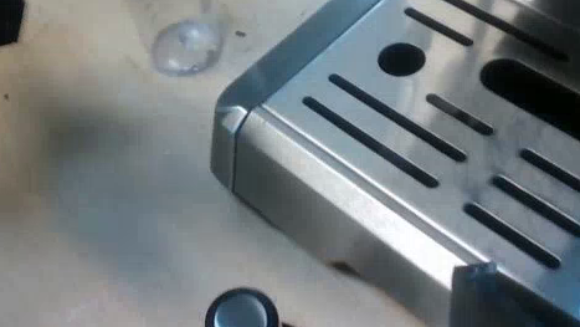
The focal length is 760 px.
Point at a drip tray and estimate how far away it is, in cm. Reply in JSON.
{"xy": [425, 149], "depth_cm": 28.7}
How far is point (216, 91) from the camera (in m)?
0.396
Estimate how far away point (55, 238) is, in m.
0.363
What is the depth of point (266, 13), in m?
0.421
